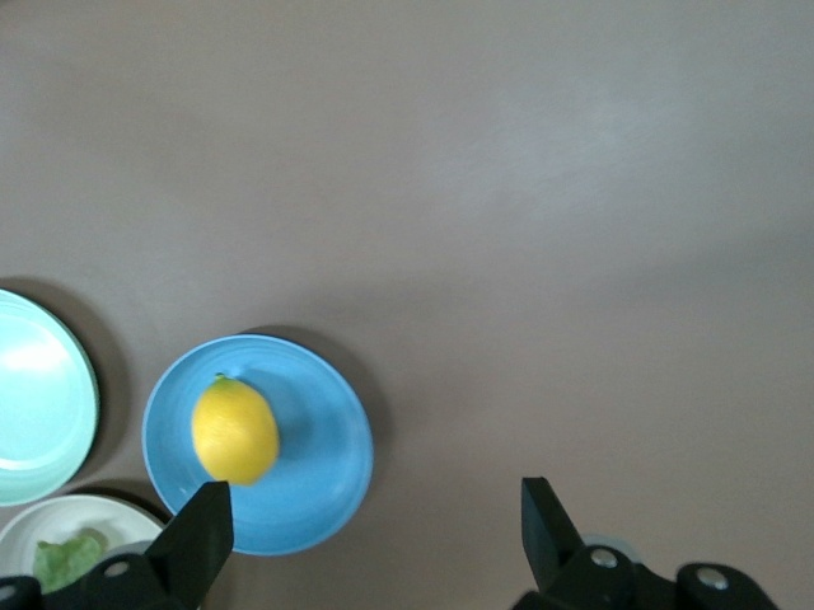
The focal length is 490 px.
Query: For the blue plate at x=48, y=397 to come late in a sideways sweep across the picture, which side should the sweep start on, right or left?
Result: right
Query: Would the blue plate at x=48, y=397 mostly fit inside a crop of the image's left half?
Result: yes
